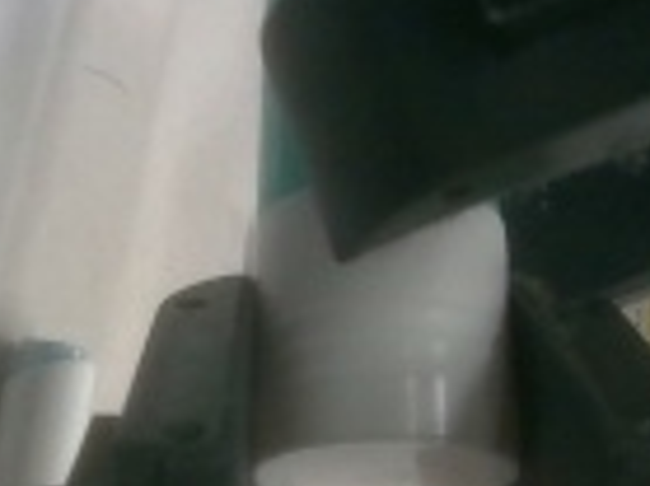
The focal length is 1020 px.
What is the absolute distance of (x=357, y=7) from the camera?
6.9cm

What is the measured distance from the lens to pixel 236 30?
8.41 inches

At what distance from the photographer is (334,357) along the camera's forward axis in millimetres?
78

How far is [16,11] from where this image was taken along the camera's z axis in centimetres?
14.6

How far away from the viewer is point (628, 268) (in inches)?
5.13

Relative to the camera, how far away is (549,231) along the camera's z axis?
0.132 metres

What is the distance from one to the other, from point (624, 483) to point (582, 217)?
72 mm

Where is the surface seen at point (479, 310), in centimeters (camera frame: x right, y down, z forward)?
(1.2, 0.6, 8.2)

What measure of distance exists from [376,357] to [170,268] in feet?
0.391

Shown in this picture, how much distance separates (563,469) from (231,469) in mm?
25

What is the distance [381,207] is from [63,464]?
0.092 meters

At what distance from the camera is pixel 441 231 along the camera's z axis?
82 millimetres

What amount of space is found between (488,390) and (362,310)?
1.2 centimetres

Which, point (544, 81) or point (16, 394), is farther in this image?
point (16, 394)

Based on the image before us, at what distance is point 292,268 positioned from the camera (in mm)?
83

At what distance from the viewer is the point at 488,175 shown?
2.62 inches

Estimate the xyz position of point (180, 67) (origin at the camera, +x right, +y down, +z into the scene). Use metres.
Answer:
(-0.027, -0.033, 0.192)

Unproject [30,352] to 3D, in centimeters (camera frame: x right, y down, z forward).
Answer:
(-4.2, 1.6, 14.3)
